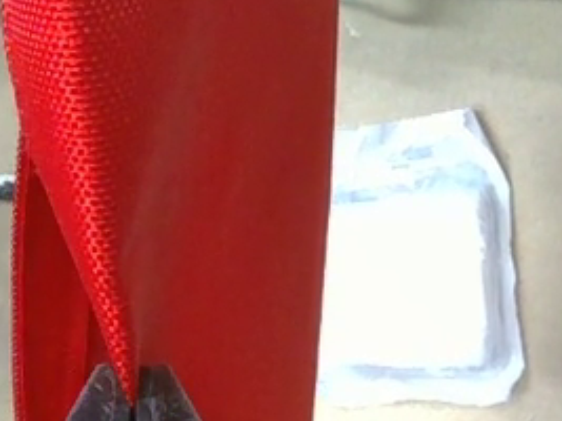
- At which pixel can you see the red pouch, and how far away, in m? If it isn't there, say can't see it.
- (171, 85), 0.125 meters
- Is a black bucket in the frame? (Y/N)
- N
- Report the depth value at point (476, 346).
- ~0.347 meters
